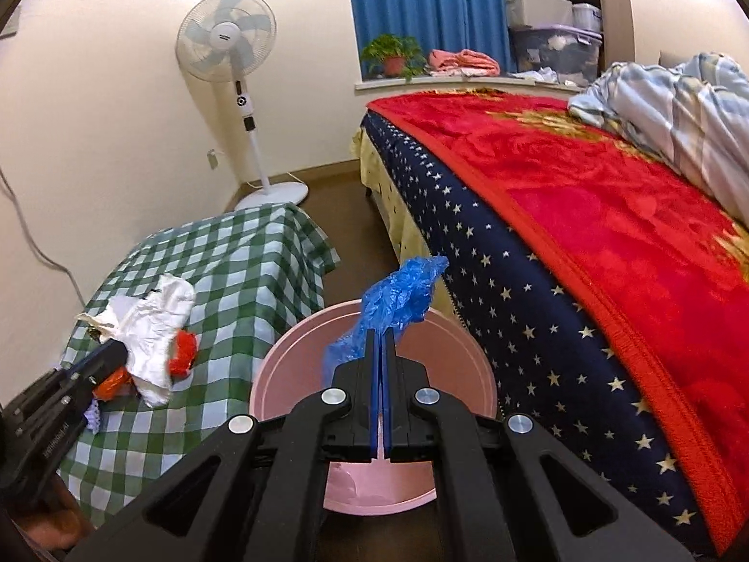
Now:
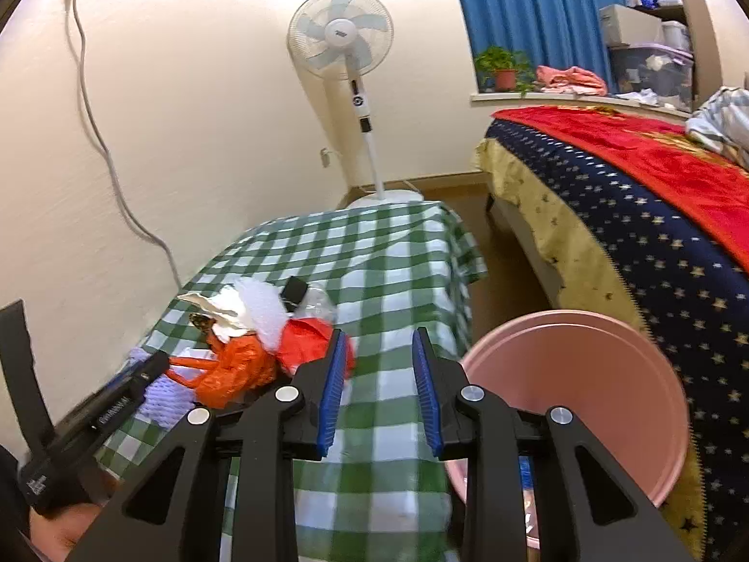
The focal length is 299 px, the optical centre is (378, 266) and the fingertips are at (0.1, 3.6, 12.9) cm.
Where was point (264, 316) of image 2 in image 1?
[130, 326]
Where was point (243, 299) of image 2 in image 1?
[116, 314]
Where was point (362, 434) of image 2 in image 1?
[196, 409]
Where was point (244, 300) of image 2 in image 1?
[117, 314]
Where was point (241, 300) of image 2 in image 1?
[115, 315]
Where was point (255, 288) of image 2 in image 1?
[126, 303]
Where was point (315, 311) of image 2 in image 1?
[170, 317]
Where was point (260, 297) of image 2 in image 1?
[129, 311]
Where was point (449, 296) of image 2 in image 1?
[280, 291]
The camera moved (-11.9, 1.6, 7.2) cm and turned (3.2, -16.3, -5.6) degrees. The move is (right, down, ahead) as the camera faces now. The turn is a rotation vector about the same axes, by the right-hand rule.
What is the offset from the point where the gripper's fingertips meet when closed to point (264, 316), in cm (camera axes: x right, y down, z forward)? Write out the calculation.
Match in image 1: (130, 326)
Lens distortion: too large to triangulate
Depth by eye ~ 27.6 cm
Right of the camera ~ -11.2 cm
Down from the camera ~ 4.9 cm
Offset = (right, down, depth) - fingertips = (-11.2, 4.9, 27.6) - (0.1, 3.6, 12.9) = (-11.3, 1.3, 14.7) cm
Would closing now pinch that exact spot? no
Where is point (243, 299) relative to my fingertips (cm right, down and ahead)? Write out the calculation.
Match in image 1: (116, 314)
Lens distortion: too large to triangulate
Depth by eye ~ 28.3 cm
Right of the camera ~ -13.8 cm
Down from the camera ~ 3.3 cm
Offset = (right, down, depth) - fingertips = (-13.8, 3.3, 28.3) - (0.1, 3.6, 12.9) = (-13.9, -0.3, 15.4) cm
Would closing now pinch that exact spot? no
